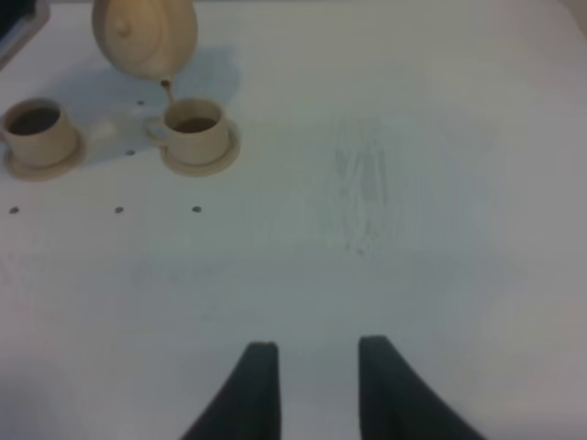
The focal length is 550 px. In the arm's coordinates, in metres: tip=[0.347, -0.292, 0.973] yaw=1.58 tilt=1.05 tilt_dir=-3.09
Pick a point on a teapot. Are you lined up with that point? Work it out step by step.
Teapot: at (148, 38)
Going straight down, the gripper lands: below the picture
Offset right in the picture ≈ -0.123 m
Offset up in the picture ≈ 0.328 m
Picture right, in the arm's axes = (cos(yaw), sin(yaw)) = (cos(1.58), sin(1.58)) = (-0.009, 1.000)
Picture up, in the arm's axes = (-sin(yaw), cos(yaw)) = (-1.000, -0.009)
Move = offset right · picture right + offset up · picture up = -0.123 · (-0.009, 1.000) + 0.328 · (-1.000, -0.009) = (-0.327, -0.126) m
Goal = tip + move = (0.347, -0.292) + (-0.327, -0.126) = (0.020, -0.418) m
Length of the move = √((-0.327)² + (-0.126)²) = 0.350 m
Lined up (within 0.02 m)? 0.350 ≥ 0.02, so no
